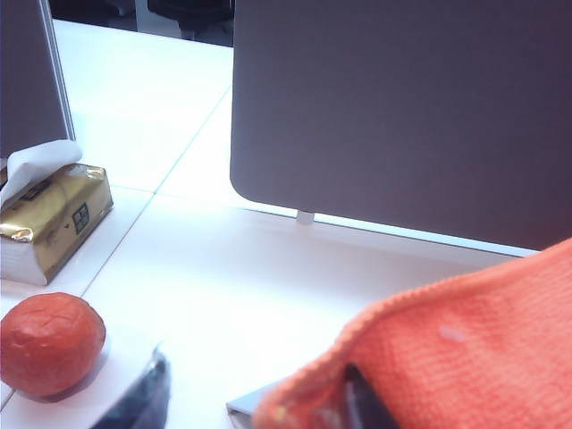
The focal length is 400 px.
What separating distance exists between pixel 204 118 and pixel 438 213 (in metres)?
0.45

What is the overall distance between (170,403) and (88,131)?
487 millimetres

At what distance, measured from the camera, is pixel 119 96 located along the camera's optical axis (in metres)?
0.77

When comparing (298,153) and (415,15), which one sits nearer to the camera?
(415,15)

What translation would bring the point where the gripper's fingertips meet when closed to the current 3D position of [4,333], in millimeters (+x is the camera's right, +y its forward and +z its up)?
(-187, 180, -42)

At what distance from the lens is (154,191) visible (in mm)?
540

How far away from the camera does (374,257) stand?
0.49 metres

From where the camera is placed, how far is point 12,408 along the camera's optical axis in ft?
0.98

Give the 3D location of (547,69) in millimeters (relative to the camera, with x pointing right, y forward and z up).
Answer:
(238, 382, 137)

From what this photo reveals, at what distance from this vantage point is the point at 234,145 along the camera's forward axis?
0.47m

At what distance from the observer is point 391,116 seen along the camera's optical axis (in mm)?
425

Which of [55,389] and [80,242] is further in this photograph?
[80,242]

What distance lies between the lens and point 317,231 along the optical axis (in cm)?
52.0

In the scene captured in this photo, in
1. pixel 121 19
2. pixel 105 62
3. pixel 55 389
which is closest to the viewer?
pixel 55 389

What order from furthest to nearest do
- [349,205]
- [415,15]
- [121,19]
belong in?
[121,19]
[349,205]
[415,15]

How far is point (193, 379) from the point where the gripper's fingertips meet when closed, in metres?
0.27

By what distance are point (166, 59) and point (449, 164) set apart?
2.541 feet

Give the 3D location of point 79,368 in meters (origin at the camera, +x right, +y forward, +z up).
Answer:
(-0.155, 0.295, -0.111)

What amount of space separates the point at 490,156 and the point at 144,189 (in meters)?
0.42

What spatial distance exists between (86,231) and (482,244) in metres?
0.48

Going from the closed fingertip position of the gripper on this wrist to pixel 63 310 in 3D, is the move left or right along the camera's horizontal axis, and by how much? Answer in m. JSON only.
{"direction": "left", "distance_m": 0.156}

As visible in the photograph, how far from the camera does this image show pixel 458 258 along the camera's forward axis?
0.51 m

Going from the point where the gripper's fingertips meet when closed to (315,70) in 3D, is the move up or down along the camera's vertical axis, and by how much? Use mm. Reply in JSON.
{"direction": "up", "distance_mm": 183}

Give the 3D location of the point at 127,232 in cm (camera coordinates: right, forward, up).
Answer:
(-19.2, 47.0, -2.0)

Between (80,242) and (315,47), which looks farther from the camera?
(80,242)

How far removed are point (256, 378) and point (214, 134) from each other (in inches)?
18.08

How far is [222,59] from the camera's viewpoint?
3.405 ft
